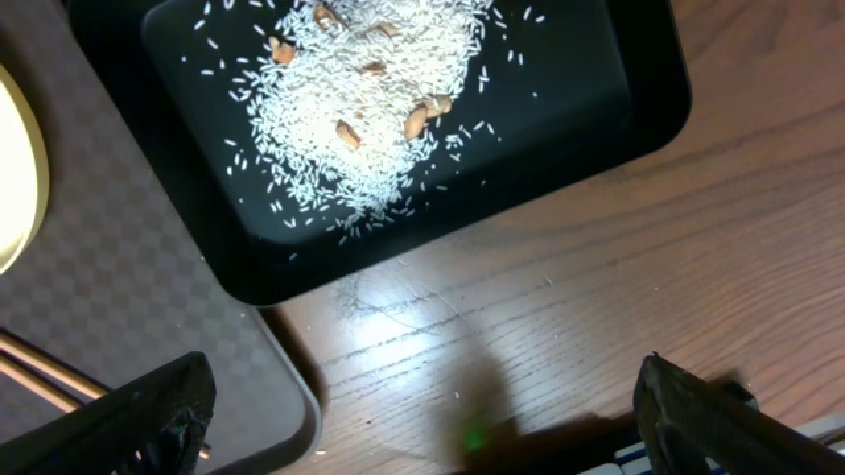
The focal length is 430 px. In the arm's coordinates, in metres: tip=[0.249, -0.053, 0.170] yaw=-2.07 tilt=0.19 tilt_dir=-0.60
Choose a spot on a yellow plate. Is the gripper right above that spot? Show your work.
Yellow plate: pixel (24, 173)
Going straight down, the gripper lands at: (414, 227)
Gap right in the picture: about -0.237 m
Gap up in the picture: about 0.031 m
Picture right, in the arm's axes = (cos(yaw), sin(yaw)) = (cos(-2.07), sin(-2.07)) = (-0.479, -0.878)
Picture up, in the arm's axes = (-sin(yaw), cos(yaw)) = (0.878, -0.479)
Move = gap right * picture right + gap up * picture up = -0.237 * (-0.479, -0.878) + 0.031 * (0.878, -0.479) = (0.141, 0.193) m
Goal = tip + move = (0.249, -0.053) + (0.141, 0.193) = (0.390, 0.140) m
Length of the move = sqrt(0.141^2 + 0.193^2) = 0.239 m
Lined up (within 0.02 m)? 0.239 >= 0.02, so no
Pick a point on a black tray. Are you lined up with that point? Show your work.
Black tray: pixel (602, 71)
Going straight down, the gripper lands at: (414, 227)
Gap right in the picture: about 0.110 m
Gap up in the picture: about 0.092 m
Picture right, in the arm's axes = (cos(yaw), sin(yaw)) = (cos(-2.07), sin(-2.07)) = (-0.479, -0.878)
Picture up, in the arm's axes = (-sin(yaw), cos(yaw)) = (0.878, -0.479)
Move = gap right * picture right + gap up * picture up = 0.110 * (-0.479, -0.878) + 0.092 * (0.878, -0.479) = (0.028, -0.141) m
Goal = tip + move = (0.249, -0.053) + (0.028, -0.141) = (0.277, -0.194) m
Length of the move = sqrt(0.028^2 + (-0.141)^2) = 0.144 m
Lined up (within 0.02 m)? 0.144 >= 0.02, so no
